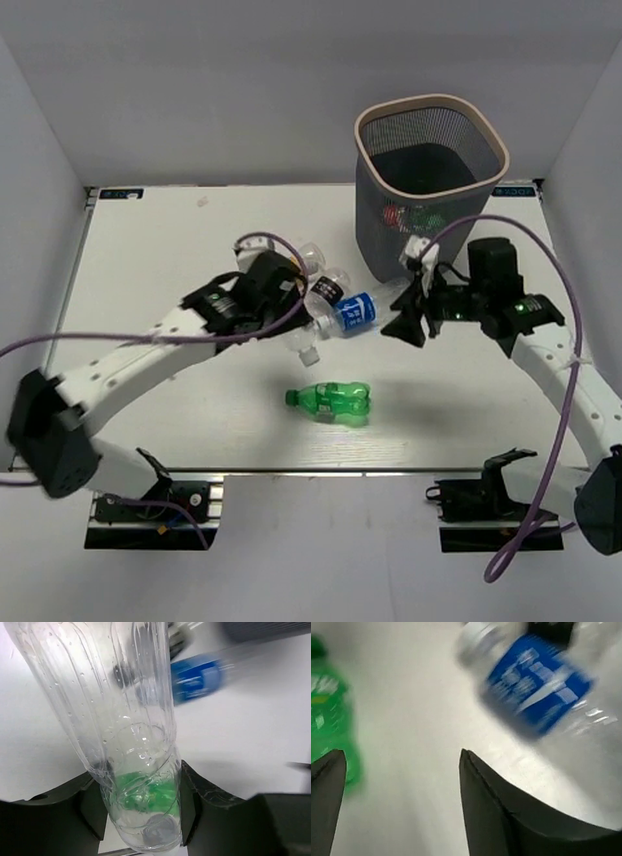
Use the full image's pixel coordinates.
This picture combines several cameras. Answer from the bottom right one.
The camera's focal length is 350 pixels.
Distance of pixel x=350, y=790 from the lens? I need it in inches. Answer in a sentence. The estimated depth of pixel x=350, y=790 from the camera is 11.8 in.
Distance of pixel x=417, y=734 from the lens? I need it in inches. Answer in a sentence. The estimated depth of pixel x=417, y=734 from the camera is 13.2 in.
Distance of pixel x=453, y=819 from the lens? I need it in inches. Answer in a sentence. The estimated depth of pixel x=453, y=819 from the camera is 12.7 in.
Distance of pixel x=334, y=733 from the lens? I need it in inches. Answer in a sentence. The estimated depth of pixel x=334, y=733 from the camera is 11.5 in.
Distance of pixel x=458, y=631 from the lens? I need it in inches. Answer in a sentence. The estimated depth of pixel x=458, y=631 from the camera is 13.9 in.
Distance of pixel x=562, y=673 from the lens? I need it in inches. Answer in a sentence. The estimated depth of pixel x=562, y=673 from the camera is 11.1 in.
